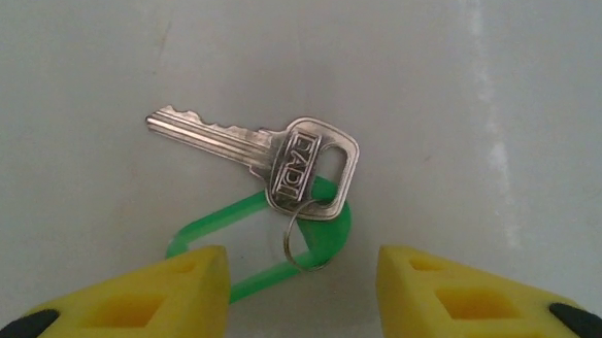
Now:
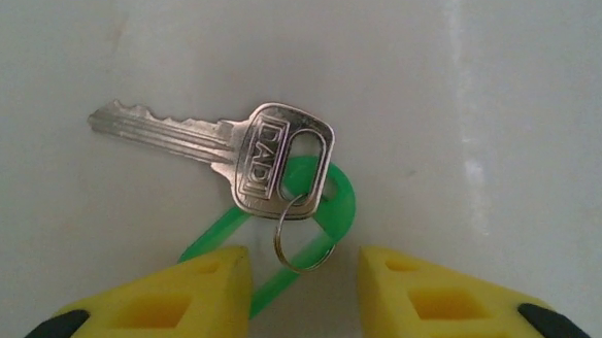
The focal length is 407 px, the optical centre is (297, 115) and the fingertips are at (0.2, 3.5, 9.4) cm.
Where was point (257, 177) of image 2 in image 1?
[290, 181]
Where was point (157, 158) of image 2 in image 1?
[203, 158]
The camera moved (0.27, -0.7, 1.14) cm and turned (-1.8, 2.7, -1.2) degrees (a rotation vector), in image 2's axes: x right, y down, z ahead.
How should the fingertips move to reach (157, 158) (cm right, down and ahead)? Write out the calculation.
Match in image 1: (203, 158)
Lens distortion: small
With the camera's turn undone = (203, 158) rotated by (1.8, -2.7, 1.2) degrees = (182, 143)
Shift in x = 182 - 157 = 25 px
Pixels from centre = 182 - 297 = -115 px
Depth = (focal length × move right - pixels from centre × move ahead) / shift = (407 × 0.27 - (-115) × 1.14) / 25 = (109.89 - (-131.1)) / 25 = 240.99 / 25 = 9.6 cm
Right of the camera = (x - centre x) × depth / focal length = (157 - 297) × 9.6 / 407 = -3.3 cm
Down from the camera = (y - centre y) × depth / focal length = (158 - 115) × 9.6 / 407 = 1.0 cm
From the fingertips = (right, down, depth) - fingertips = (-3.3, 1.0, 9.6) - (0.2, 3.5, 9.4) = (-3.5, -2.5, 0.2) cm
Would closing now pinch that exact spot? no
